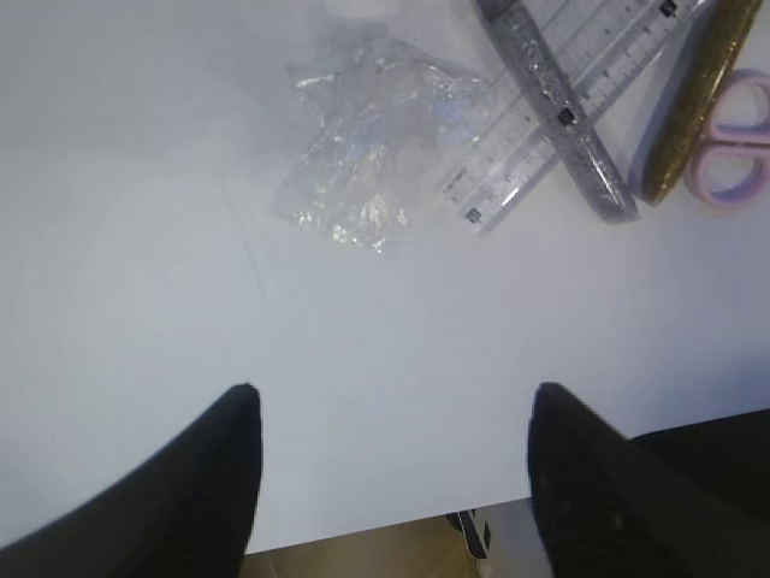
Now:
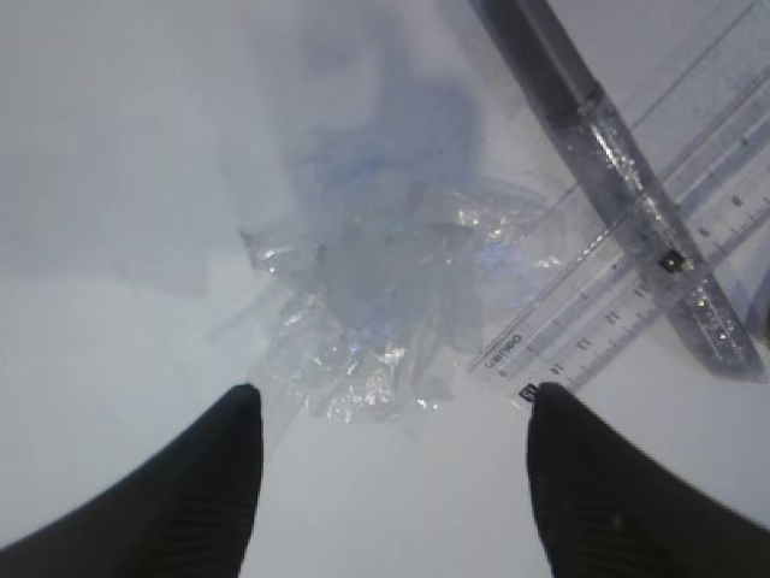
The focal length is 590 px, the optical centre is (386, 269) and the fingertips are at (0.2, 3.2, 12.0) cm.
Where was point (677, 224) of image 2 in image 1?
[568, 89]
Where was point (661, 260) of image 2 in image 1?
[559, 116]
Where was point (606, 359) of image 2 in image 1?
[525, 191]
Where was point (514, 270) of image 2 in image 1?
[463, 119]
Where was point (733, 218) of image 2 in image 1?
[604, 86]
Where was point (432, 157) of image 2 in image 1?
[411, 40]
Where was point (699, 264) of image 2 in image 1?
[584, 120]
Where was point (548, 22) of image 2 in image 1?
out of view
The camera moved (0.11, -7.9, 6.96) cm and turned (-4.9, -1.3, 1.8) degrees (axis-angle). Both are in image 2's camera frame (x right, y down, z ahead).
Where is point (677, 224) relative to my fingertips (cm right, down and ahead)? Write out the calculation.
In image 1: (568, 89)
Lens distortion: small
With the camera's turn undone = (568, 89) rotated by (4.9, 1.3, -1.8) degrees = (582, 25)
Parallax in y = 25 - 224 = -199 px
Pixels from centre = 25 - 269 = -244 px
Depth = (focal length × move down - pixels from centre × move ahead) / parallax = (590 × (-7.9) - (-244) × 6.96) / (-199) = (-4661 - (-1698.24)) / (-199) = -2962.76 / (-199) = 14.9 cm
Right of the camera = (x - centre x) × depth / focal length = (677 - 386) × 14.9 / 590 = 7.3 cm
Down from the camera = (y - centre y) × depth / focal length = (224 - 269) × 14.9 / 590 = -1.1 cm
Offset = (right, down, depth) - fingertips = (7.3, -1.1, 14.9) - (0.2, 3.2, 12.0) = (7.1, -4.3, 2.9) cm
If I closed now, would that point be between the fingertips? no
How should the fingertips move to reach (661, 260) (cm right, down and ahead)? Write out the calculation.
In image 1: (559, 116)
Lens distortion: small
With the camera's turn undone = (559, 116) rotated by (4.9, 1.3, -1.8) degrees = (573, 54)
Parallax in y = 54 - 260 = -206 px
Pixels from centre = 54 - 269 = -215 px
Depth = (focal length × move down - pixels from centre × move ahead) / parallax = (590 × (-7.9) - (-215) × 6.96) / (-206) = (-4661 - (-1496.4)) / (-206) = -3164.6 / (-206) = 15.4 cm
Right of the camera = (x - centre x) × depth / focal length = (661 - 386) × 15.4 / 590 = 7.2 cm
Down from the camera = (y - centre y) × depth / focal length = (260 - 269) × 15.4 / 590 = -0.2 cm
Offset = (right, down, depth) - fingertips = (7.2, -0.2, 15.4) - (0.2, 3.2, 12.0) = (7.0, -3.4, 3.4) cm
If I closed now, would that point be between the fingertips? no
